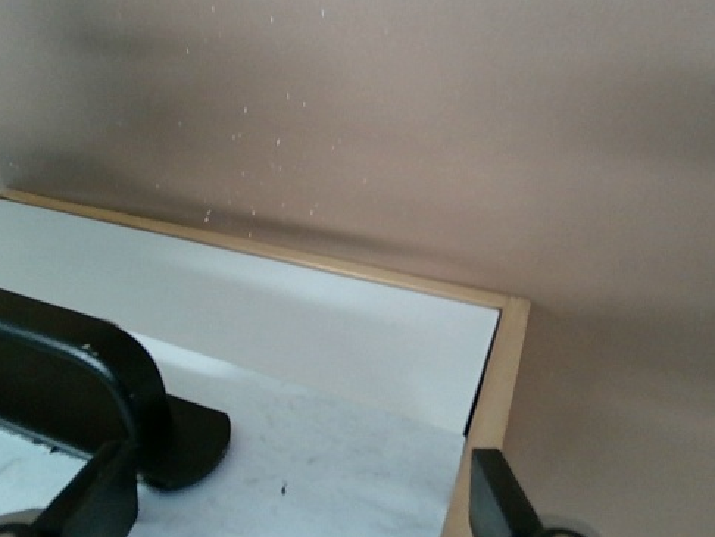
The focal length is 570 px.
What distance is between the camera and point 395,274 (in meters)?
0.283

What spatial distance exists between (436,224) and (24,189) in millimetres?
273

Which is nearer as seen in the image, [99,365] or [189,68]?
[99,365]

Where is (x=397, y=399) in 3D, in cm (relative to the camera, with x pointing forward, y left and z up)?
(20.7, -1.4, -4.7)

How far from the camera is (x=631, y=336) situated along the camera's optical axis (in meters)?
0.262

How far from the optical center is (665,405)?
273 mm

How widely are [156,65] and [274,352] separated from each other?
162 mm

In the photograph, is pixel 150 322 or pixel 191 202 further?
pixel 191 202

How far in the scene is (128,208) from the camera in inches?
13.32

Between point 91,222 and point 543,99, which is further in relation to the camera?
point 91,222

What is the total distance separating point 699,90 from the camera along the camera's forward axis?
0.207 metres

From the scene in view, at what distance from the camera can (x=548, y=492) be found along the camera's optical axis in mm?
325

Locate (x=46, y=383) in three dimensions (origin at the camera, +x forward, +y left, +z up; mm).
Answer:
(177, 98, -36)

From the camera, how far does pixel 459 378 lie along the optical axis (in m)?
0.217

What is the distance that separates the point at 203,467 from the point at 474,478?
0.077 meters

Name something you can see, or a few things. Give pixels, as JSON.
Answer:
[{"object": "handle", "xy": [6, 353]}]

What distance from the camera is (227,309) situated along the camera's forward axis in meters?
0.256

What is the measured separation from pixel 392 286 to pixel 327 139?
3.02 inches
